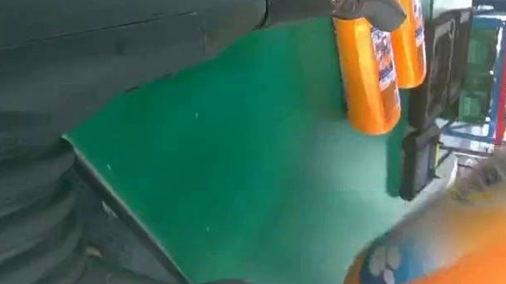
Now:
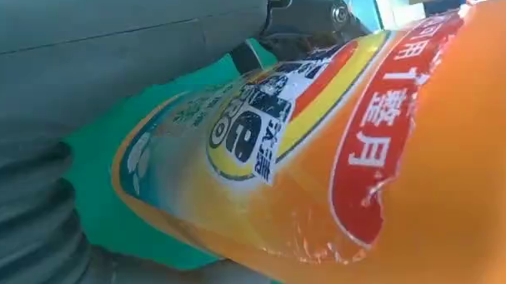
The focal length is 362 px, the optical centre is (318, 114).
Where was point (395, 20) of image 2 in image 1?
out of view
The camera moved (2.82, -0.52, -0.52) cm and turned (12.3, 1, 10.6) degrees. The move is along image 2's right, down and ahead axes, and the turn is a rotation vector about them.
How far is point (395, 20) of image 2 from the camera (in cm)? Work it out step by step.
Match in image 1: out of view, so can't triangulate
Depth by eye ~ 93.7 cm
